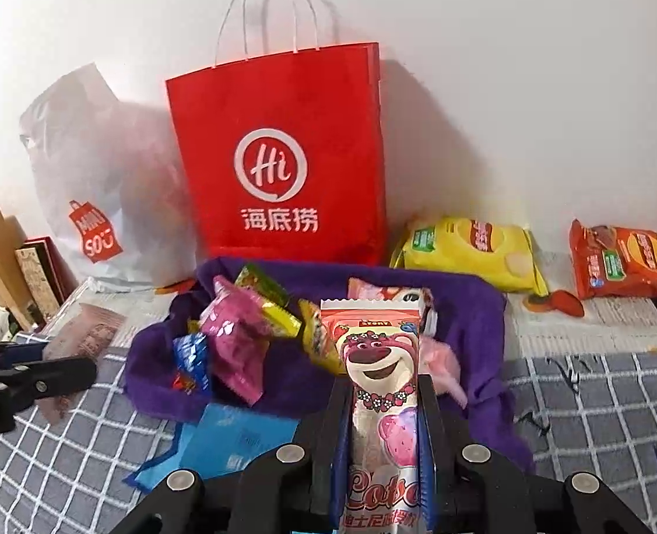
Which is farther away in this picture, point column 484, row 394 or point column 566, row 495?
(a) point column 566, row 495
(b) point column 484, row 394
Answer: b
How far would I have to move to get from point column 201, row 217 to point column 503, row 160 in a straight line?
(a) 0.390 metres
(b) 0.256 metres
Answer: a
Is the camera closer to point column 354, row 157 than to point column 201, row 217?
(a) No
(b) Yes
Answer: b
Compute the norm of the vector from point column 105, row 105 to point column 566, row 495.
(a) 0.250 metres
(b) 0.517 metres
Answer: b
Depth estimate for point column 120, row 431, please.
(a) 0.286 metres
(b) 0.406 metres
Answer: a
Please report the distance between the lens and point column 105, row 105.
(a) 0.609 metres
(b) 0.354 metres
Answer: b
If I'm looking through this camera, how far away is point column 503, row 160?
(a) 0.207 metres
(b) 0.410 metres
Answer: b
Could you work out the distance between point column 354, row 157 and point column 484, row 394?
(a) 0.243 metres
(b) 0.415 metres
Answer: a
